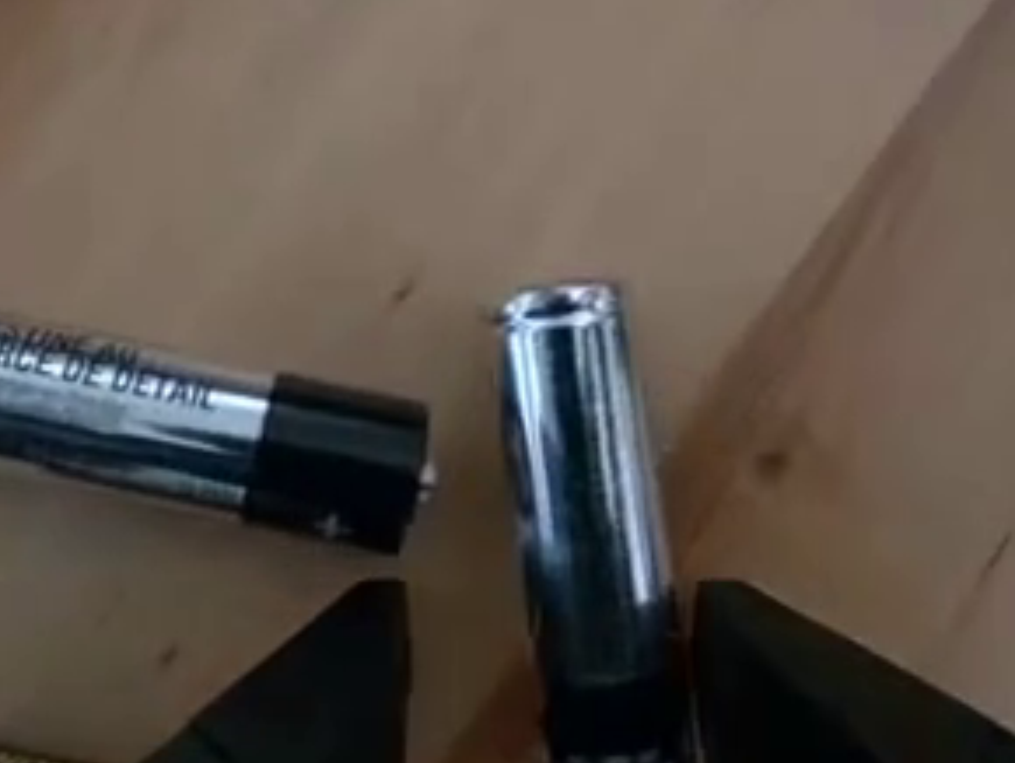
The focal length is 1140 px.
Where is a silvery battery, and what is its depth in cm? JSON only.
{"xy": [586, 554], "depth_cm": 9.5}
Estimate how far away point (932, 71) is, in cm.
10.8
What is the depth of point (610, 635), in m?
0.095
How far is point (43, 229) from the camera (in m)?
0.103
